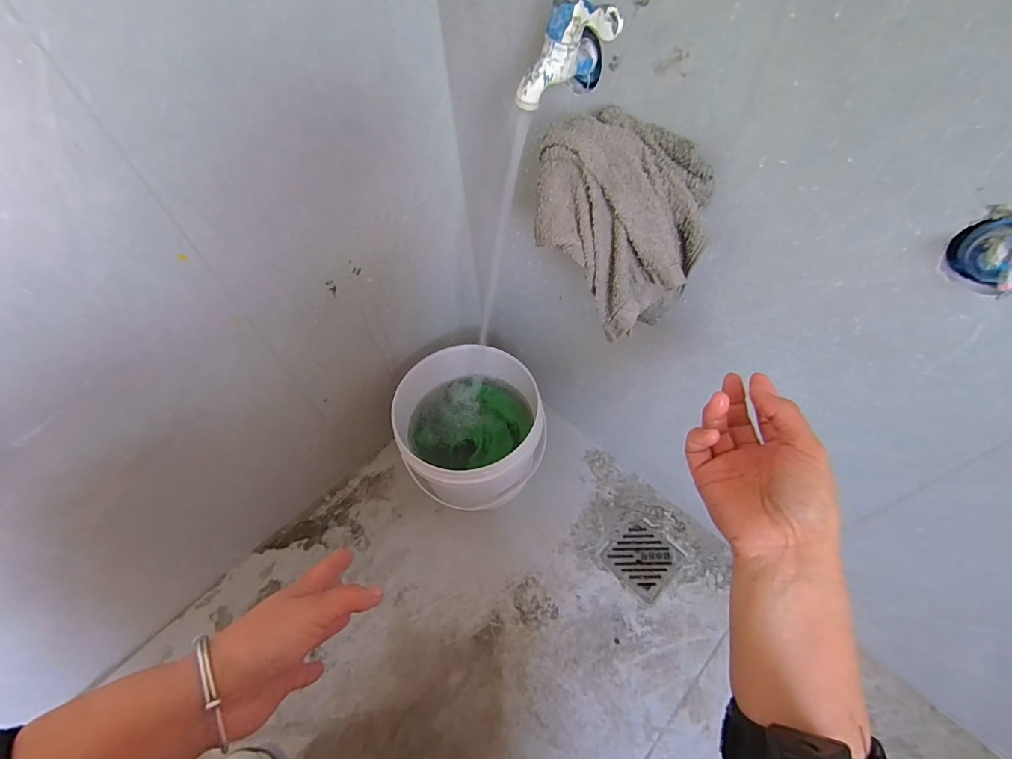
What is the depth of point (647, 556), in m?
0.676
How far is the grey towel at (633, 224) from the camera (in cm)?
39.5
